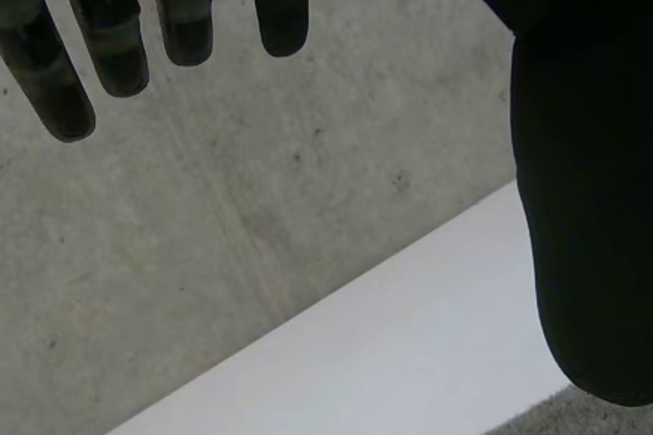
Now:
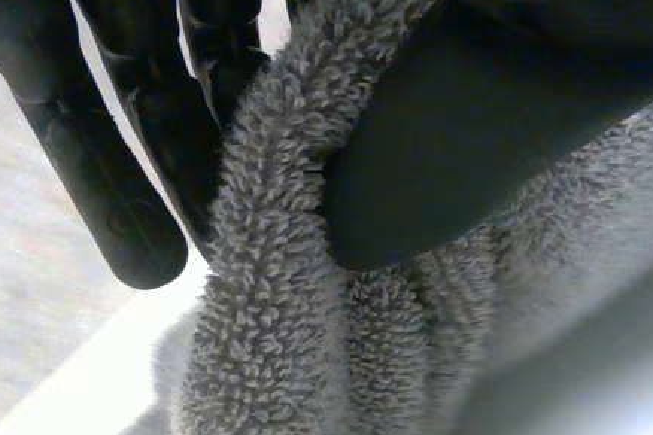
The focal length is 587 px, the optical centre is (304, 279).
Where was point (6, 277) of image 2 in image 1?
[52, 327]
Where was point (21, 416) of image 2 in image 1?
out of view
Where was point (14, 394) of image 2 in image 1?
out of view
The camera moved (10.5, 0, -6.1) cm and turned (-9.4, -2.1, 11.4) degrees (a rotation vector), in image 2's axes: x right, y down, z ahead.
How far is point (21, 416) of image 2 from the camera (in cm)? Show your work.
In image 1: out of view, so can't triangulate
Estimated depth ≈ 61.1 cm
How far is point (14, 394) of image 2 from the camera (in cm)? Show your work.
In image 1: out of view, so can't triangulate
Estimated depth ≈ 62.7 cm
